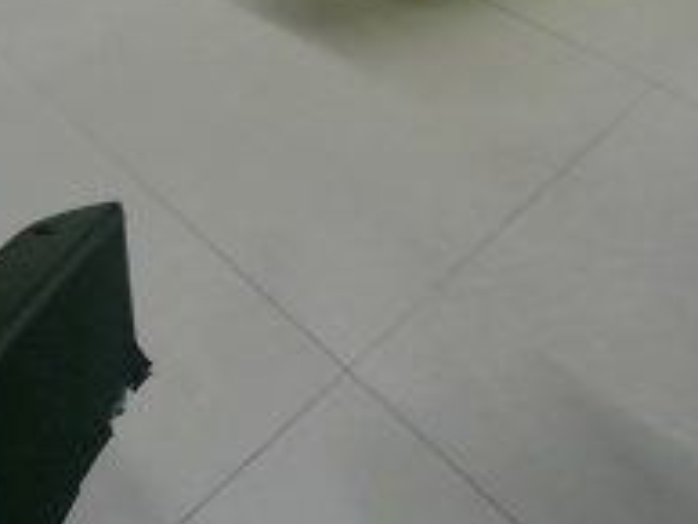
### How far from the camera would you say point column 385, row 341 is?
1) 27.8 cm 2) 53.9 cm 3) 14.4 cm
3

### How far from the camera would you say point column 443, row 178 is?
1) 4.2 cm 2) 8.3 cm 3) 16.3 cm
3

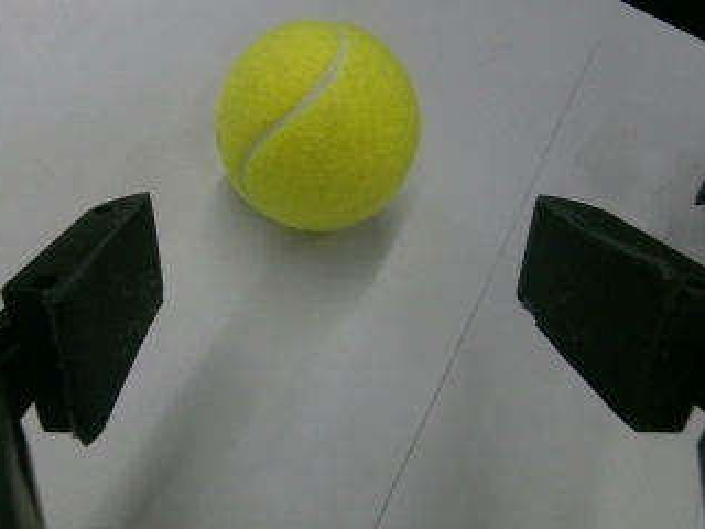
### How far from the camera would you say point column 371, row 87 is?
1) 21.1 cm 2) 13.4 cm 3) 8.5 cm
2

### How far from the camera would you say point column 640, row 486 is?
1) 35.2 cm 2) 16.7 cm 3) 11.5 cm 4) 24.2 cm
2

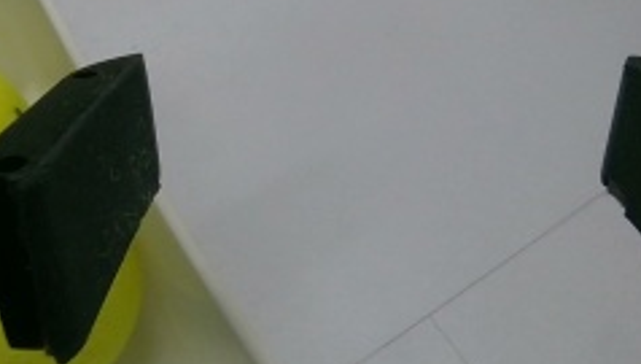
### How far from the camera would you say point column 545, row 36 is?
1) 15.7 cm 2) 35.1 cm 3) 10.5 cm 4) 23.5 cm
2

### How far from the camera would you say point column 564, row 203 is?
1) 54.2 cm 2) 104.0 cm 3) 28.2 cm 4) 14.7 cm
3

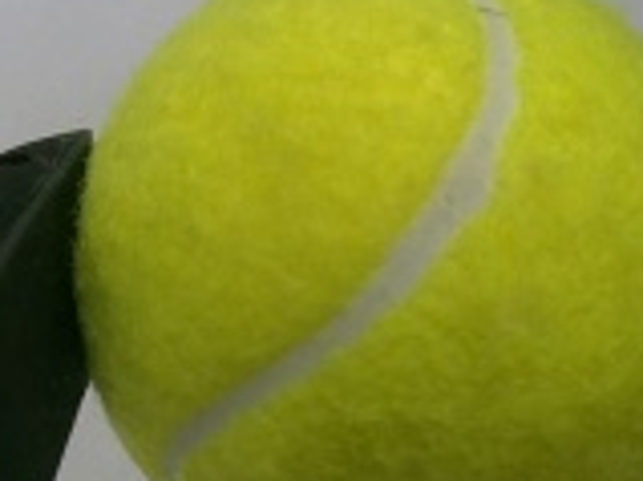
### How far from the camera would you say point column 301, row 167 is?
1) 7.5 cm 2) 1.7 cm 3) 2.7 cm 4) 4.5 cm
1

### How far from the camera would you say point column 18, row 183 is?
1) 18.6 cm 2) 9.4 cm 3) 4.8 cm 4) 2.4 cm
2

